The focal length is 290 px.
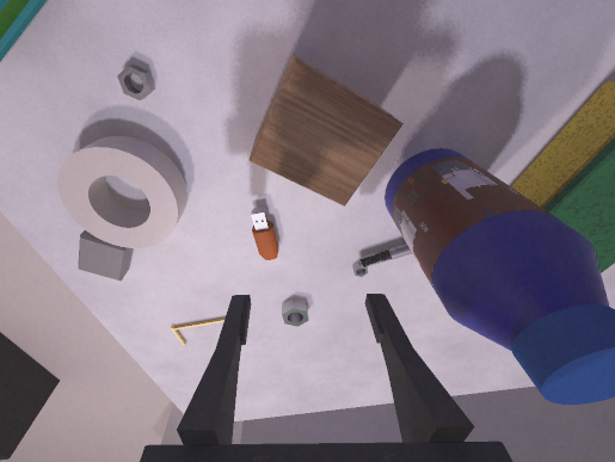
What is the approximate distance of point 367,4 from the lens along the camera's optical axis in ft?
0.422

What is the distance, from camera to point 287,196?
177 mm

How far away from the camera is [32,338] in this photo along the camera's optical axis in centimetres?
133.2

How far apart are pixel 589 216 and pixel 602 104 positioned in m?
0.055

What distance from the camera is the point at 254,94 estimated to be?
0.144 m

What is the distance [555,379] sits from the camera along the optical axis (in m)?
0.085

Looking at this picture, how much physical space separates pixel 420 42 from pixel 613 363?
137 mm

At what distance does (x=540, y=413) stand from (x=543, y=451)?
54 millimetres

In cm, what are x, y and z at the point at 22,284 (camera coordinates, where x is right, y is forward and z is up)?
(-120.8, 114.1, -22.6)

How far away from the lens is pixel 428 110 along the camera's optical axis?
6.13 inches

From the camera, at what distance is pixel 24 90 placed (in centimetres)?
13.4

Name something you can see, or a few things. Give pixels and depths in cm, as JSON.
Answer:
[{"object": "nut", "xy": [360, 271], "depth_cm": 21.4}, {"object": "bolt", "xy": [386, 254], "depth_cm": 19.8}, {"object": "plug", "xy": [264, 234], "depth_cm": 17.7}, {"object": "bottle", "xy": [518, 278], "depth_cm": 9.7}, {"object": "block", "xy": [321, 133], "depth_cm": 12.2}]

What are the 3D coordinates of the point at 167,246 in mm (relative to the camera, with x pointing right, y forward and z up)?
(-96, 192, -10)

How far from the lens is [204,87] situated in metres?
0.141

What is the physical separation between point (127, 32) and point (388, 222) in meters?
0.171
